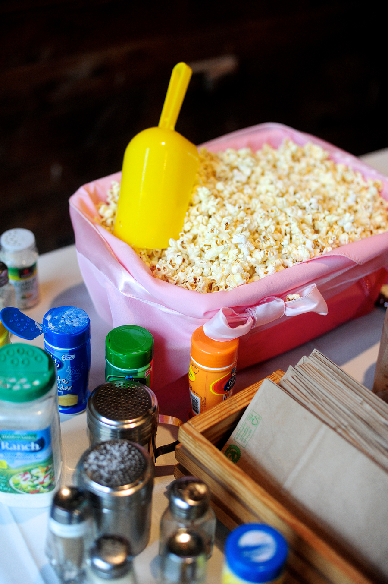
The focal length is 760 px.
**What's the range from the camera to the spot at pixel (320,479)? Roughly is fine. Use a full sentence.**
In this image, the depth of the spot at pixel (320,479) is roughly 28 inches.

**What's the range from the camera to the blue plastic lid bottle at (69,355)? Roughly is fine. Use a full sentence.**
In this image, the depth of the blue plastic lid bottle at (69,355) is roughly 33 inches.

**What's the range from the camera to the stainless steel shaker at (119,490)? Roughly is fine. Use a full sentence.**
In this image, the depth of the stainless steel shaker at (119,490) is roughly 27 inches.

